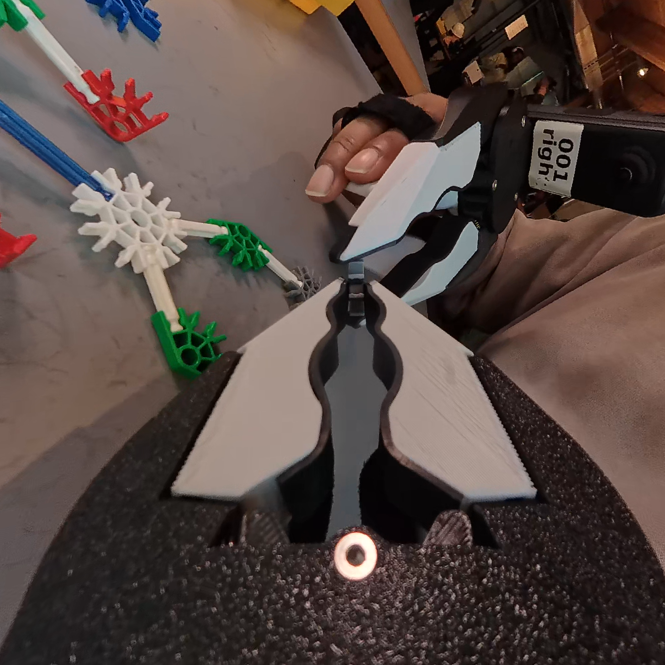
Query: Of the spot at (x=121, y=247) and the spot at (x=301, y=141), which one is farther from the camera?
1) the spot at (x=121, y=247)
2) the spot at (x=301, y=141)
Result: 2) the spot at (x=301, y=141)
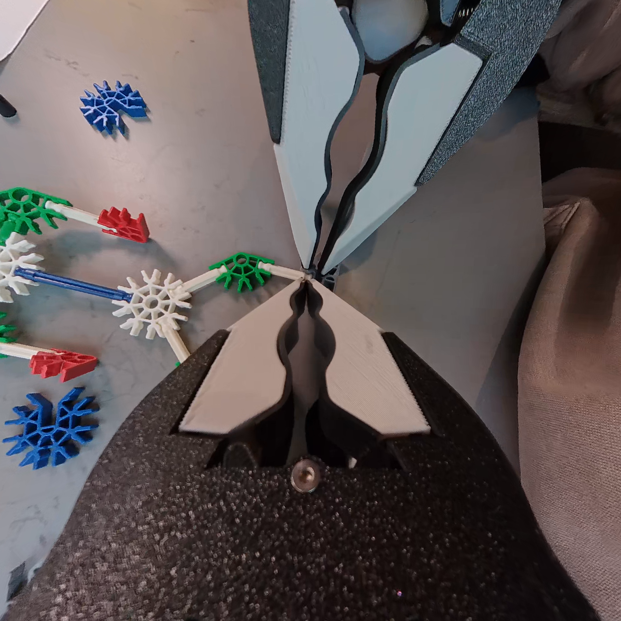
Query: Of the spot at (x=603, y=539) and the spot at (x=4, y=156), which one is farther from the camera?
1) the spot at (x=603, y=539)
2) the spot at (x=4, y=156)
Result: 2) the spot at (x=4, y=156)
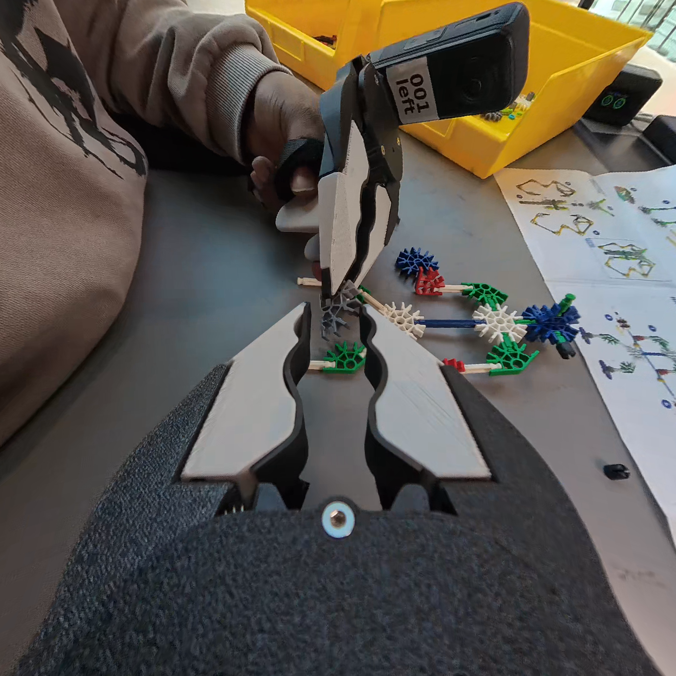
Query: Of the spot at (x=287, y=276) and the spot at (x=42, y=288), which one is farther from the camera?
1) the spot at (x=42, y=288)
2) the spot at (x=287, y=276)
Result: 2) the spot at (x=287, y=276)
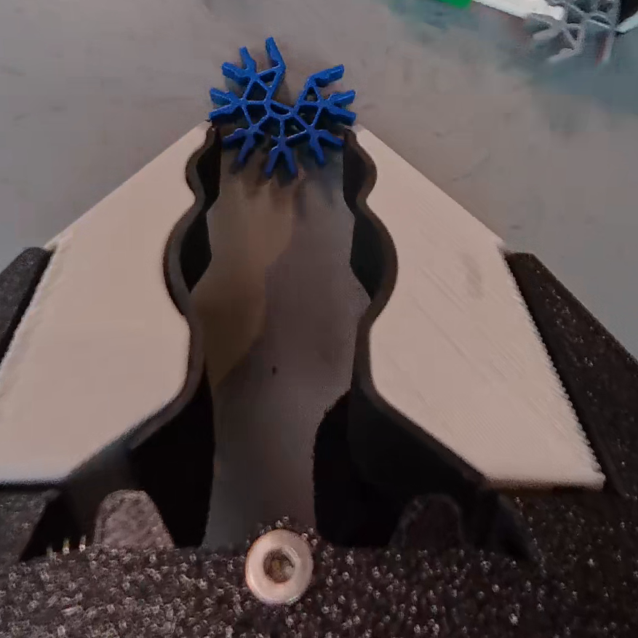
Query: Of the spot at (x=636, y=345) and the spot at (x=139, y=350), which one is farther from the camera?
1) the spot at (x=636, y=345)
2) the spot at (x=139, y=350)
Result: 1) the spot at (x=636, y=345)
